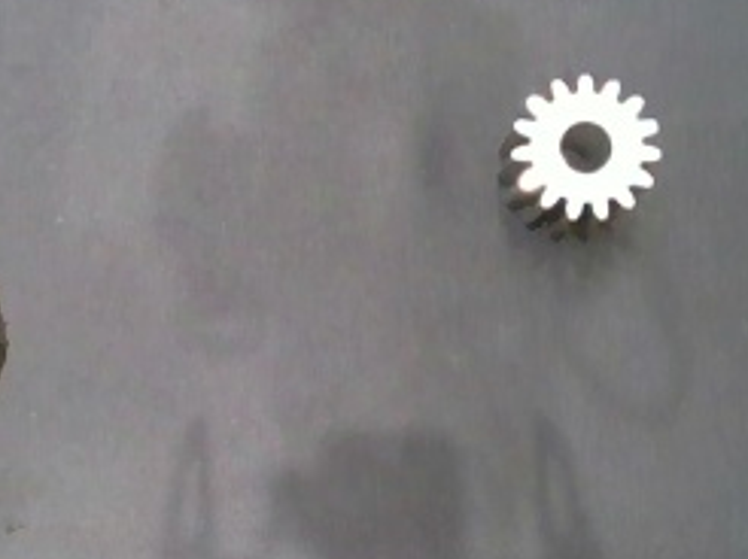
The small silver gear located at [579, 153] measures 4.3 centimeters across.
